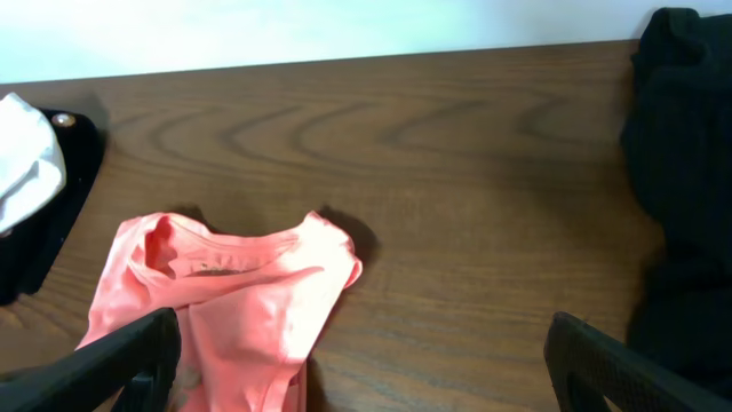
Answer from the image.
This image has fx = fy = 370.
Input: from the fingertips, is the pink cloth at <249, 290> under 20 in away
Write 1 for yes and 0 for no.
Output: 1
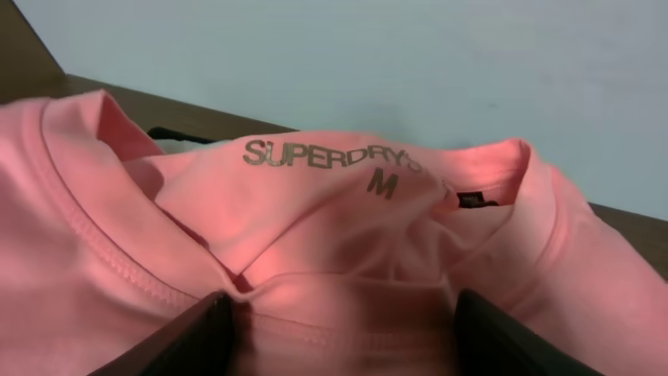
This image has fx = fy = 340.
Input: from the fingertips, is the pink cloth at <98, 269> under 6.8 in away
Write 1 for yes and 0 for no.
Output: 1
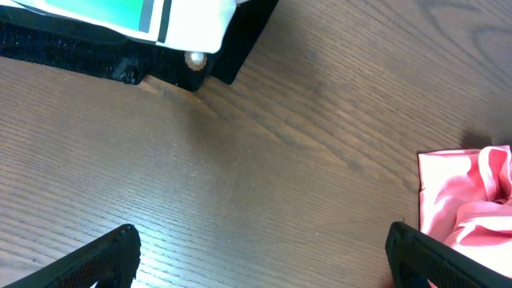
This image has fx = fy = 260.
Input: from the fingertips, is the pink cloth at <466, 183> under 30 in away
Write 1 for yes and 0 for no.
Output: 1
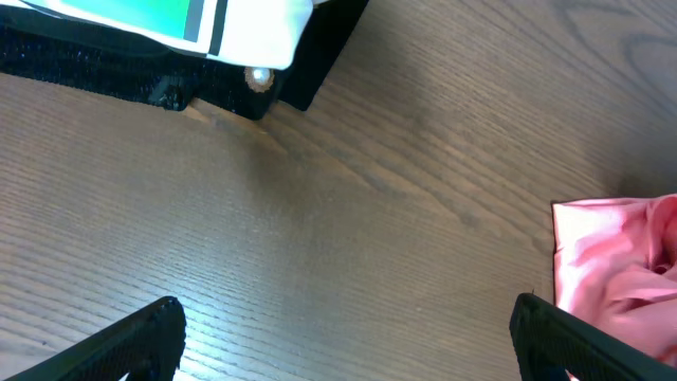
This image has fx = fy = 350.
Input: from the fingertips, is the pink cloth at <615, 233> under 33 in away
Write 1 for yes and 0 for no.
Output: 1
